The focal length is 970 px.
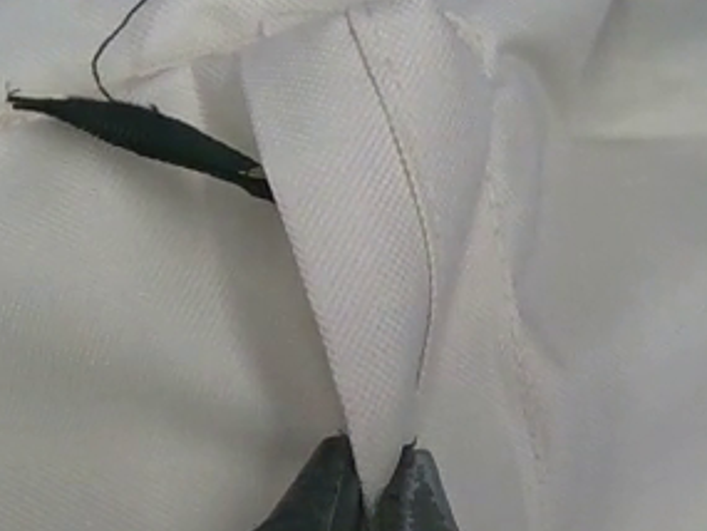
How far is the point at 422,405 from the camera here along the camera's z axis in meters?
0.138

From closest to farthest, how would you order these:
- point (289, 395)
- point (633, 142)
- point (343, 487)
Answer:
point (343, 487)
point (289, 395)
point (633, 142)

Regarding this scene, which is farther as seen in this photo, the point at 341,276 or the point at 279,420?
the point at 279,420

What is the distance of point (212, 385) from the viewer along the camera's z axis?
173 millimetres

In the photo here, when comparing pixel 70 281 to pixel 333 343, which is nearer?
pixel 333 343

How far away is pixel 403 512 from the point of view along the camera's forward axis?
0.368 feet

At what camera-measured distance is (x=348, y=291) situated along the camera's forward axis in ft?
0.419

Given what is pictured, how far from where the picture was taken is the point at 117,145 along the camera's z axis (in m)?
0.168

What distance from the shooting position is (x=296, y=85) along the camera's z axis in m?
0.135

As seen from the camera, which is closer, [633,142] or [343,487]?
[343,487]

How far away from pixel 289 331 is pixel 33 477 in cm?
5.6

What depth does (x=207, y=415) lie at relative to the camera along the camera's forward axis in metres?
0.173

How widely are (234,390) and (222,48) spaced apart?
5.9 cm

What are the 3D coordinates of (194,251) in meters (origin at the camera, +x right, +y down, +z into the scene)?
(-0.028, -0.002, 0.175)

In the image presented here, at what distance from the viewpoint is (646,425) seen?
171mm

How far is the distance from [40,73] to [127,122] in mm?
25

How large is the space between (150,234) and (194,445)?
3.8 centimetres

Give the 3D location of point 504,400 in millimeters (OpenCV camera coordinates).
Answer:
(24, 22, 153)

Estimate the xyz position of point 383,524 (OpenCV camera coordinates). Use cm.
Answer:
(0.3, 3.0, 10.9)

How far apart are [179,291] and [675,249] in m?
0.092

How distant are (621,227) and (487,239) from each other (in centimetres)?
4.0

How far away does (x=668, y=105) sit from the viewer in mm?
194

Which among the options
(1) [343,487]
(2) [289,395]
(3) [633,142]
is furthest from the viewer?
(3) [633,142]
